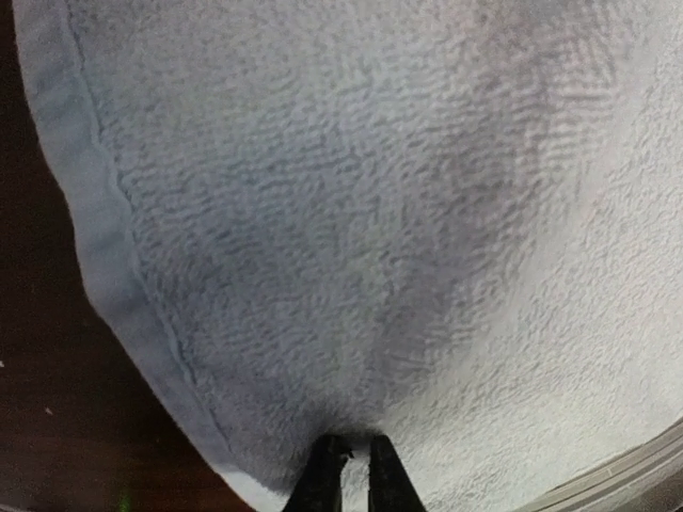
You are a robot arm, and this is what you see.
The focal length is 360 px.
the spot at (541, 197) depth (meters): 0.066
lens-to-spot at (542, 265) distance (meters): 0.073
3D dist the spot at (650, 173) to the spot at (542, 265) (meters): 0.038
